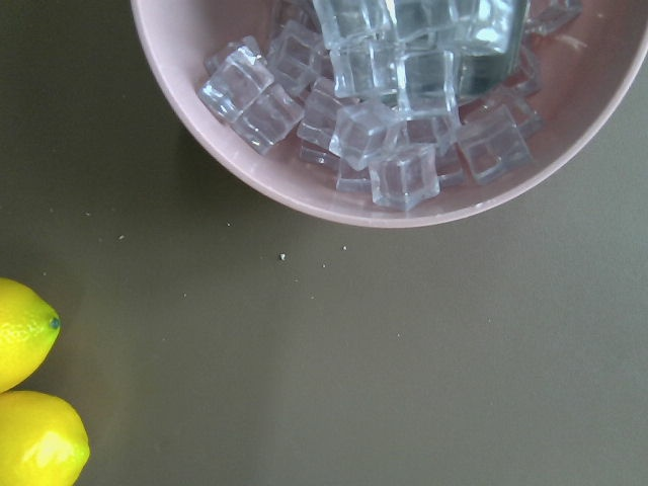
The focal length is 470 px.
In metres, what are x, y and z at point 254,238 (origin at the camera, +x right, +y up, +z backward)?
(-0.043, 0.002, -0.283)

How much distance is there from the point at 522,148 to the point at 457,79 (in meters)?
0.040

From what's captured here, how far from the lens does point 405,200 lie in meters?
0.196

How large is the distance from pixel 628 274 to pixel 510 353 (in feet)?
0.271

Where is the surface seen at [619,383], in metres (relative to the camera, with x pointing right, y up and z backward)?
(0.177, -0.085, -0.281)

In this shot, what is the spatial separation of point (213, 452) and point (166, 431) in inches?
1.26

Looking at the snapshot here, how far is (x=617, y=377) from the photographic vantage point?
0.280 metres

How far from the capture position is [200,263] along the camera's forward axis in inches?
11.24

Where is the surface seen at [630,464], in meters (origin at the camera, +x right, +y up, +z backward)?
(0.186, -0.136, -0.284)

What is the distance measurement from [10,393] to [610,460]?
0.355 metres

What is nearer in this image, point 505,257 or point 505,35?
point 505,35

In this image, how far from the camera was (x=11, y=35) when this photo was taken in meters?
0.279

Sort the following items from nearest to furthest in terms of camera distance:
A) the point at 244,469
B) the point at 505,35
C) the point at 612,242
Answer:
the point at 505,35 < the point at 612,242 < the point at 244,469

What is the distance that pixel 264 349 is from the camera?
0.945 feet

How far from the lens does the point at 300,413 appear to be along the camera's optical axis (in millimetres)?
290

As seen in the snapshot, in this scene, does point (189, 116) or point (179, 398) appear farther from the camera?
point (179, 398)

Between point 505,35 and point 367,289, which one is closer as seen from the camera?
point 505,35

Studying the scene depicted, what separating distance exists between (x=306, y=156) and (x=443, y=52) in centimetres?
8.7

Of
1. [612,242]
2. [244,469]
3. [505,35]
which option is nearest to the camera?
[505,35]

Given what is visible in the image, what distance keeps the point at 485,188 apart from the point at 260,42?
0.144m

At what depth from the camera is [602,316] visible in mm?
278

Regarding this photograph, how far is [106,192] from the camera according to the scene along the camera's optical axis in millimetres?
284

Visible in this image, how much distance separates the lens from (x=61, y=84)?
0.280 m
